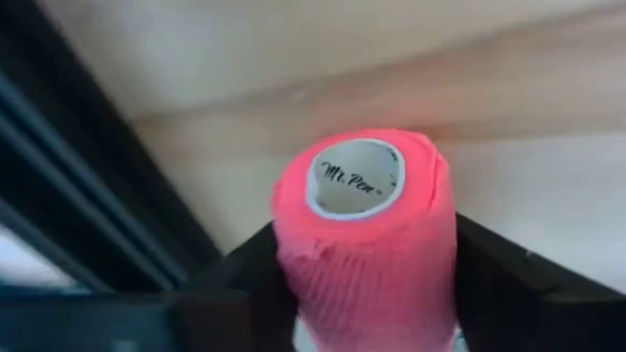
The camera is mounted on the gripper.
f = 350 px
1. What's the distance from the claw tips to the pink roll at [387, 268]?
That's about 3.9cm.
